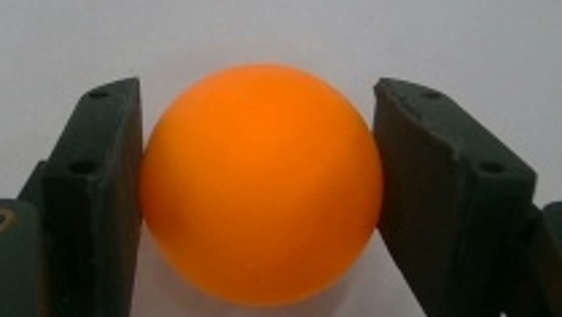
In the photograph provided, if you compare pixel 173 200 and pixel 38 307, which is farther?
pixel 173 200

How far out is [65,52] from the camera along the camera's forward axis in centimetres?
12.5

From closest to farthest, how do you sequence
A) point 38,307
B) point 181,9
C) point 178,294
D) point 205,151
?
point 38,307
point 205,151
point 178,294
point 181,9

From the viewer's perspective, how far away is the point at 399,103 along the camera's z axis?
0.097 metres

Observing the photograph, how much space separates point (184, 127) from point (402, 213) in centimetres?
3.7

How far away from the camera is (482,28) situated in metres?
0.150

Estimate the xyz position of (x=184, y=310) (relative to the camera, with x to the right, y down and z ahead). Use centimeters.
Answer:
(-1.9, 2.9, 11.1)

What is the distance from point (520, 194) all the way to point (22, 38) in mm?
104

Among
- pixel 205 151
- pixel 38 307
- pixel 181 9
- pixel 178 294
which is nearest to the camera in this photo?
pixel 38 307

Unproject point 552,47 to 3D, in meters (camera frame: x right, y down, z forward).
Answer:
(0.067, -0.027, 0.153)

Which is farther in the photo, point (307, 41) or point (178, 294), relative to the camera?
point (307, 41)

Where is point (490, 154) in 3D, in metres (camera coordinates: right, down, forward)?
(0.027, 0.000, 0.080)

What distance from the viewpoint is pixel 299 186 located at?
7.8 centimetres

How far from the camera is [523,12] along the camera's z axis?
15.5 cm

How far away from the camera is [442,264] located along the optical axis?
82 mm

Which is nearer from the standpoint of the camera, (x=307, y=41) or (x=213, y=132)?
(x=213, y=132)

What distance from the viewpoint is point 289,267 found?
0.081 m

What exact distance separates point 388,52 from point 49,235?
0.095m

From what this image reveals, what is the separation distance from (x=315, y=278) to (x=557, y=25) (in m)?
0.108

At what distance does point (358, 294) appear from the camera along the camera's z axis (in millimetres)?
119

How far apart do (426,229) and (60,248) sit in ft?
0.169

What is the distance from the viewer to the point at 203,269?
0.273 ft

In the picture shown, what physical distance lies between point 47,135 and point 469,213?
0.276 ft
